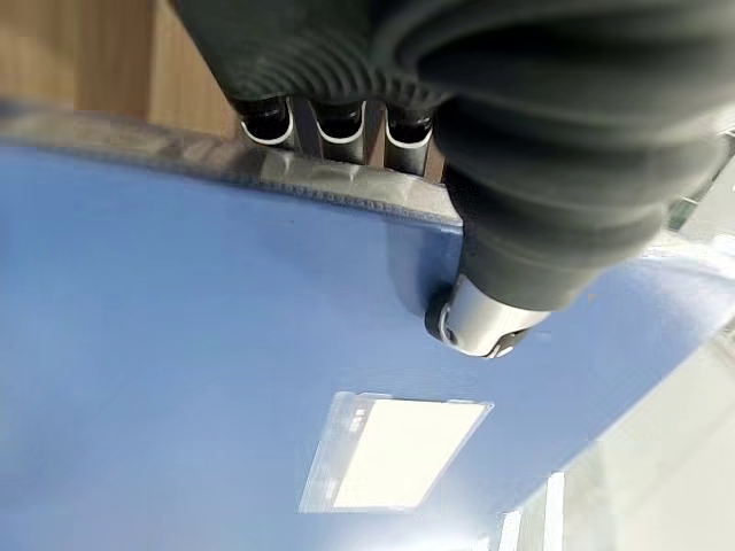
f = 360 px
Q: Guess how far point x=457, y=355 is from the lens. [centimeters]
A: 13.3 cm.
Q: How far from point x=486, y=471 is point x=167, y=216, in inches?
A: 7.7 in.
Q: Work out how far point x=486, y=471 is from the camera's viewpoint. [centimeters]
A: 19.6 cm.
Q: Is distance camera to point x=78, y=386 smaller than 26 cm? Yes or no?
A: Yes.
